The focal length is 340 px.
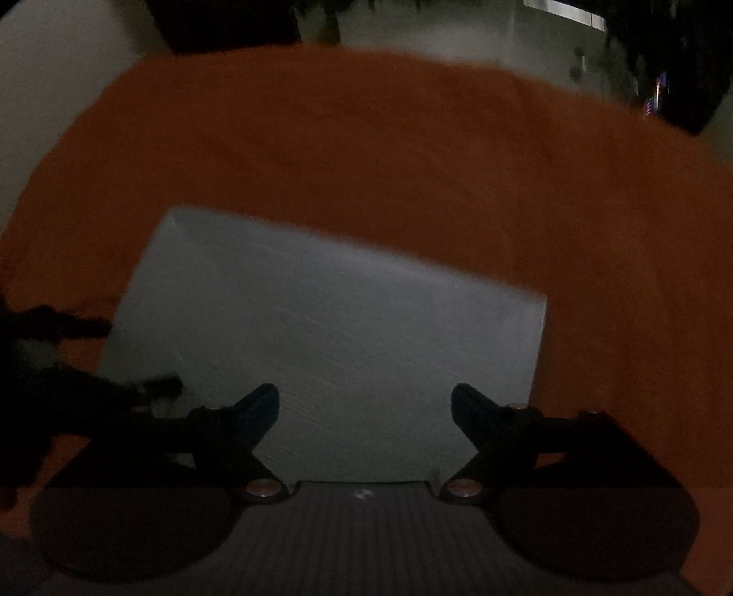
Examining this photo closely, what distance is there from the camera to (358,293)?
25.5 centimetres

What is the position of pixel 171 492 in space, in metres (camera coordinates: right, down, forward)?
(-0.038, 0.034, 0.050)

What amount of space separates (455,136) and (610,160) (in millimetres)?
196

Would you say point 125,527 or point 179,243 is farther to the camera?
point 179,243

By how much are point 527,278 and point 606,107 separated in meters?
0.338

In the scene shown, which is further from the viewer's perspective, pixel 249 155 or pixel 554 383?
pixel 249 155

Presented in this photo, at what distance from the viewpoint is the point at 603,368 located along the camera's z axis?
0.231 metres

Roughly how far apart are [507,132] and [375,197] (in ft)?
0.596

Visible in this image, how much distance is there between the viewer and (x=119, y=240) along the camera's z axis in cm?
36.8

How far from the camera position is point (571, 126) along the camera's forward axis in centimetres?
32.3

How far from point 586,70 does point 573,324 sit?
1.574 meters

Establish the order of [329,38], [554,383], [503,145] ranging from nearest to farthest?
[554,383]
[503,145]
[329,38]

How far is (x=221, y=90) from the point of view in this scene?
45.8 centimetres

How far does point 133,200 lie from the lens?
1.279 ft

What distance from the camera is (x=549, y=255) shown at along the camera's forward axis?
0.272m

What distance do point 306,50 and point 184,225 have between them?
0.421 meters

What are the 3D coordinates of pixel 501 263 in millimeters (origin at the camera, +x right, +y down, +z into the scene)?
(111, -43, 273)

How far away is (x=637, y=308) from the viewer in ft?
0.791

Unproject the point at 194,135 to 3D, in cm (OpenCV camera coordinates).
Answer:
(-27.3, -27.5, 41.5)

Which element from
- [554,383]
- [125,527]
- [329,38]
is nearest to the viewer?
[125,527]

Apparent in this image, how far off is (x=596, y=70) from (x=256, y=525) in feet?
6.057

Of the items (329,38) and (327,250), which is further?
(329,38)

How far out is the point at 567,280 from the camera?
0.859ft
